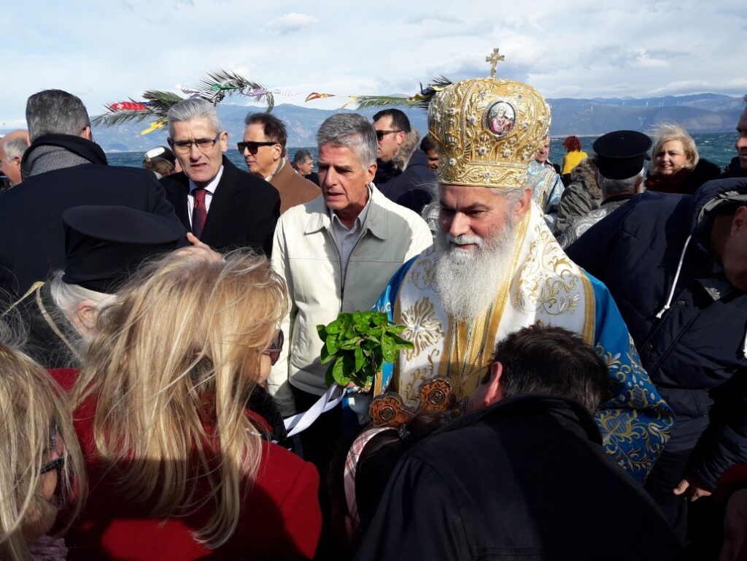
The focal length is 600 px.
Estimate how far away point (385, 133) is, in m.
2.835
